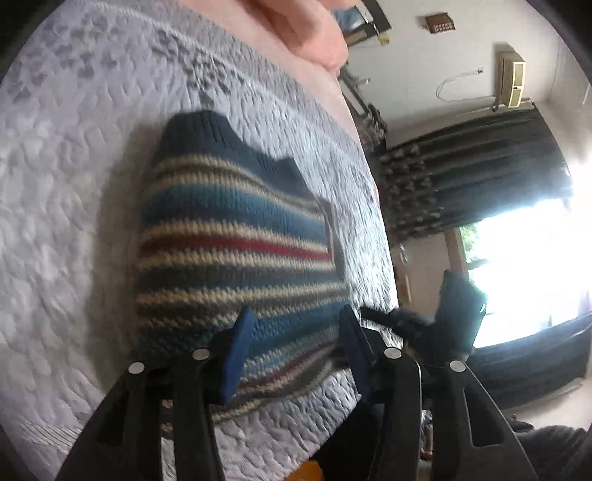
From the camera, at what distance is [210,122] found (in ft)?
0.492

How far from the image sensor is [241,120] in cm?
27.7

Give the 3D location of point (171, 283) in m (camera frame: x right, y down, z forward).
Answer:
(-0.071, 0.018, 0.115)

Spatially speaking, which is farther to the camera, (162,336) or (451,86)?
(451,86)

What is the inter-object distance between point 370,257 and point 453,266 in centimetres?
206.6

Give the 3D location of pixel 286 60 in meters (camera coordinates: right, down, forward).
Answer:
(-0.029, -0.562, 0.489)

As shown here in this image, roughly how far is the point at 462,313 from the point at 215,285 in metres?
0.241

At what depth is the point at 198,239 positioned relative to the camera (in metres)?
0.126

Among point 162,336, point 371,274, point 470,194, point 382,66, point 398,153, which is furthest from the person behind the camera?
point 398,153

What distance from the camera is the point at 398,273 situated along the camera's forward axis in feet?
7.213

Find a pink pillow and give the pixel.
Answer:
[317,33]

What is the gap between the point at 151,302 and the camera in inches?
4.32

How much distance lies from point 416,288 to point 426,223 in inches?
28.22

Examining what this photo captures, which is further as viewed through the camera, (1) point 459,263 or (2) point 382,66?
(1) point 459,263

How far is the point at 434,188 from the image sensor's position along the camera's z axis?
2.120 meters

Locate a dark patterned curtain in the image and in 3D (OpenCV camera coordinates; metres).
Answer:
(481, 166), at (2.085, -0.962, 1.778)

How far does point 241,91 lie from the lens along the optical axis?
29.2 cm

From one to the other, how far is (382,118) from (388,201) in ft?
3.315

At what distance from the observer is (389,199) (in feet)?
7.977

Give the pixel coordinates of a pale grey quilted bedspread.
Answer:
(74, 206)

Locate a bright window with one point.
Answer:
(528, 265)
